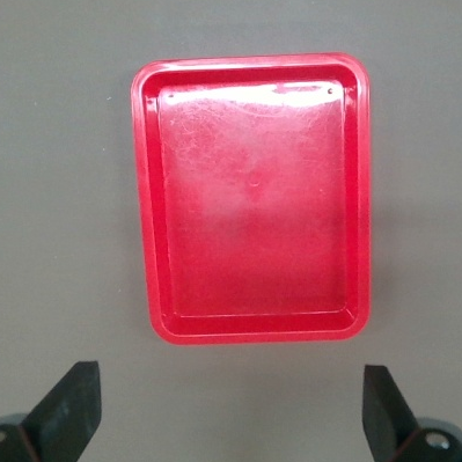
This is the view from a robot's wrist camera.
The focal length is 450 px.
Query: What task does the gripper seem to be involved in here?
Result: The open gripper may be about to pick up or place something in the tray, though the exact task isn't clear.
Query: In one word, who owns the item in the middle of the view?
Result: Unknown
Query: What planar move lines the claw up with the tray located at (254, 198), no forward motion in m?
Result: right 0.000 m / up 0.031 m
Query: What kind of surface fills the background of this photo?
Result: It is a plain, smooth grey surface.
